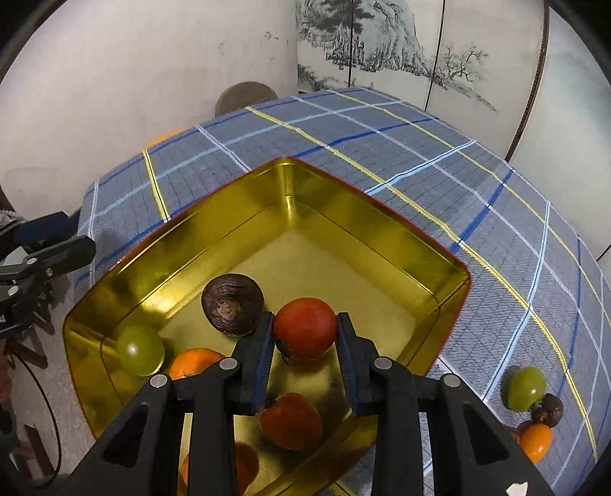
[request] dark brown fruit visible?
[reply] Yes
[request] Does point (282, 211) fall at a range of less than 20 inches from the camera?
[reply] Yes
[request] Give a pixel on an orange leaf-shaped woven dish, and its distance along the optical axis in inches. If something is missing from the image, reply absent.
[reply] absent
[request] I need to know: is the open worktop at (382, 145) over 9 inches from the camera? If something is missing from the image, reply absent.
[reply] Yes
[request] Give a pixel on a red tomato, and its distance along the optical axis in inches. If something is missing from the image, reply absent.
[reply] (304, 327), 3.9 inches
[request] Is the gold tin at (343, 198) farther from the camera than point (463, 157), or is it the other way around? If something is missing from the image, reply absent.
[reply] point (463, 157)
